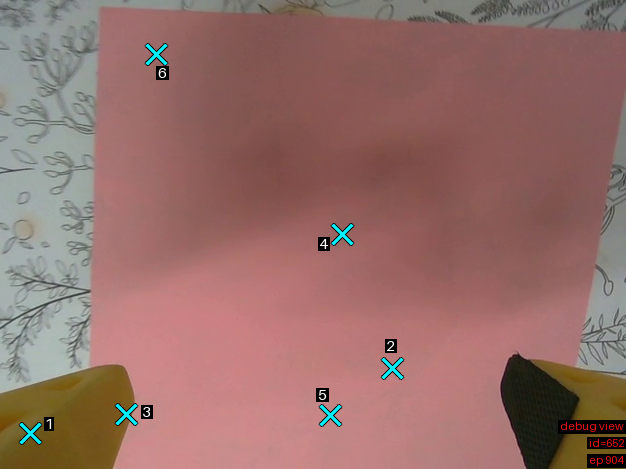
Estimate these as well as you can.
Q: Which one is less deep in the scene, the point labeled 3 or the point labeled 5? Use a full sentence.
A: Of the point labeled 3 and the point labeled 5, the lower depth value goes to the point labeled 3.
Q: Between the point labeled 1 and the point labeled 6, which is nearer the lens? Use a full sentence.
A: Measured from the camera, the closer of the point labeled 6 and the point labeled 1 is the point labeled 1.
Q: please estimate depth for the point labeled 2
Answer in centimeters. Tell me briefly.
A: The point labeled 2 sits 15.0 cm from the camera.
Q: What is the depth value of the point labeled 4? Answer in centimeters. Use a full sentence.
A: From the viewpoint of this photo, the point labeled 4 is 14.7 cm away.
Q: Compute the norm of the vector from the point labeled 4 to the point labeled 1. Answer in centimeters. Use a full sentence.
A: Going straight from the point labeled 4 to the point labeled 1 covers 10.7 cm.
